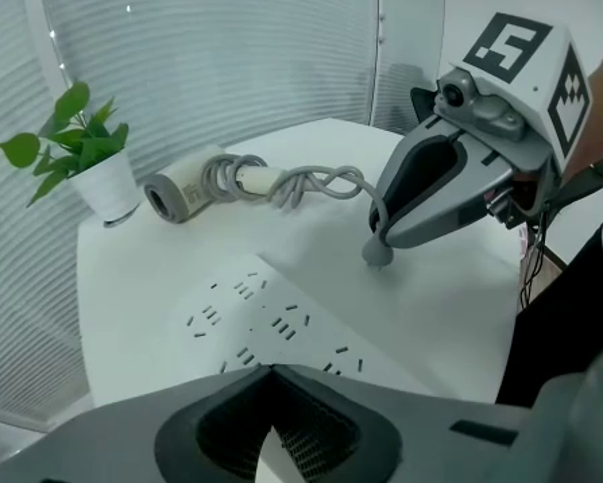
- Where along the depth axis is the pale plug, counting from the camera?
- 172mm
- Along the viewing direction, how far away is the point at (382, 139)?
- 539mm
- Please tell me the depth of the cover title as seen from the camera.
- not in frame
